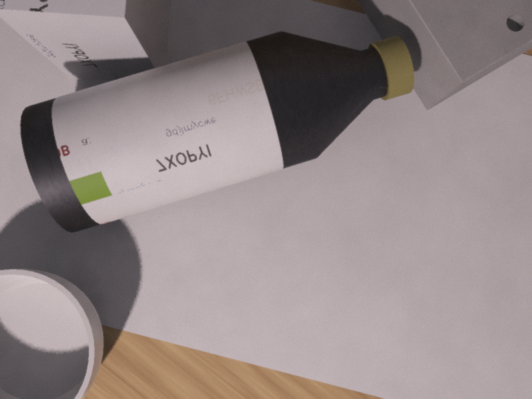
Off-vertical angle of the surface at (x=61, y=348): 90°
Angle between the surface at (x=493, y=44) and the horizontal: 0°
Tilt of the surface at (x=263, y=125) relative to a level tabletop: 28°
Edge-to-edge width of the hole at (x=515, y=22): 0.9 cm
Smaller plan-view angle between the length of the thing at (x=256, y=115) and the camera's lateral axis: 17°
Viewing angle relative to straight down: 5°
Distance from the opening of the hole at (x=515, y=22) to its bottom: 0.6 cm
